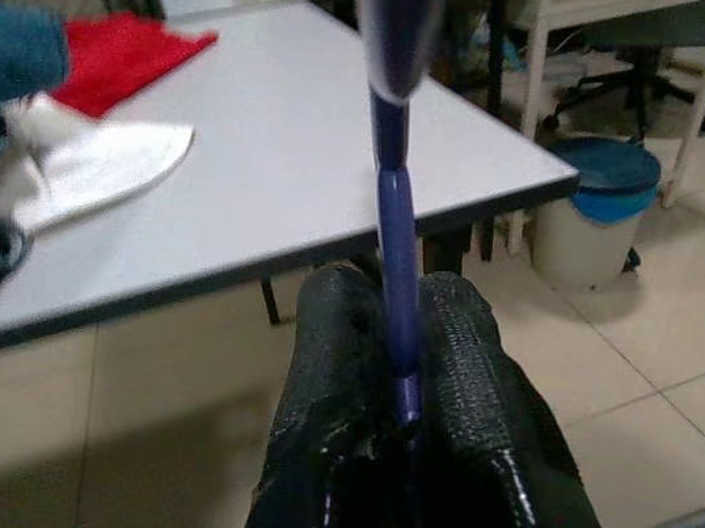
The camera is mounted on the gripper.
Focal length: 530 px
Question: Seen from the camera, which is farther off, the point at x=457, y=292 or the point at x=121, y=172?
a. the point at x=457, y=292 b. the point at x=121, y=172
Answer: b

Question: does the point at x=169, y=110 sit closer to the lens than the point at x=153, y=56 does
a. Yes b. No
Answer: a

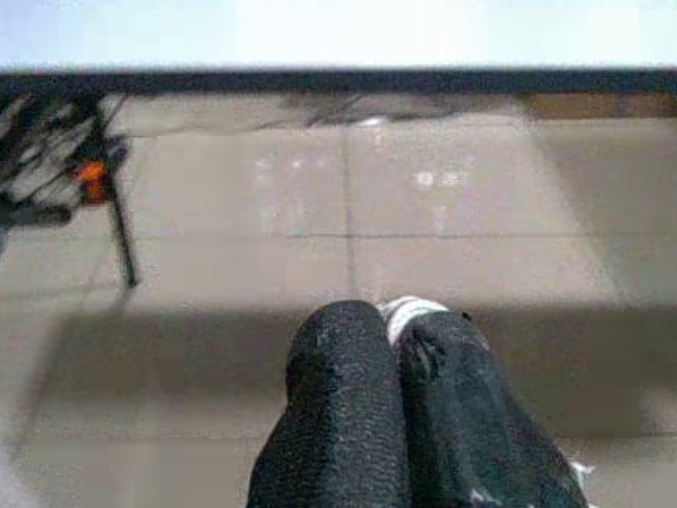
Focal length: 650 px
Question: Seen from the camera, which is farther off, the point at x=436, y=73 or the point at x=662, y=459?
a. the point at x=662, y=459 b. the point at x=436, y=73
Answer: a

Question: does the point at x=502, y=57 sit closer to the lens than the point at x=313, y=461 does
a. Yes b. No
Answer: b

